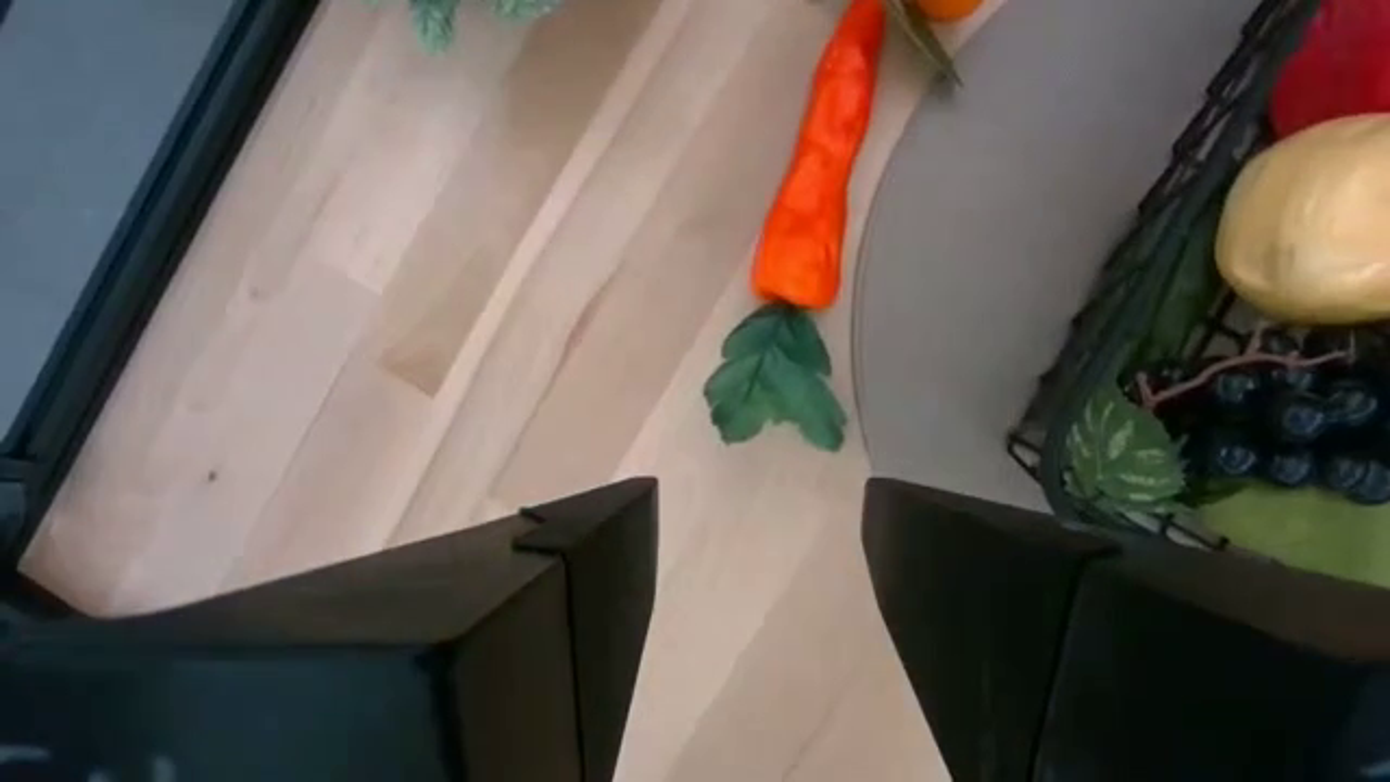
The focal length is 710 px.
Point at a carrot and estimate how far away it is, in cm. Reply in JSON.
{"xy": [804, 231], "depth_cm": 28.0}
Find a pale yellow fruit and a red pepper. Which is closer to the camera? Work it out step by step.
Pale yellow fruit: at (1306, 220), depth ≈ 22.4 cm
Red pepper: at (1334, 79), depth ≈ 24.8 cm
Depths: 22.4 < 24.8
Closer: pale yellow fruit
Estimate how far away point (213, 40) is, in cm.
31.6
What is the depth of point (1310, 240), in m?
0.223
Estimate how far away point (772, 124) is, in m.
0.314
